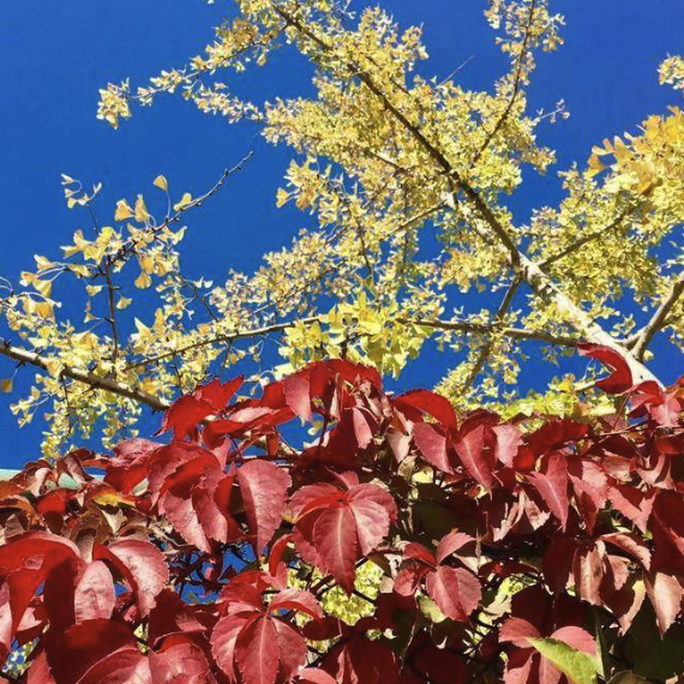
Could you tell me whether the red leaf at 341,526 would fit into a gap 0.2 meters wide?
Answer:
Yes
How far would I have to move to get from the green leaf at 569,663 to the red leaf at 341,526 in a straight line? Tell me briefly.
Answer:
Somewhere around 0.223 meters.
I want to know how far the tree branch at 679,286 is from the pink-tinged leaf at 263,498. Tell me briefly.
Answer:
Around 2.180 meters.
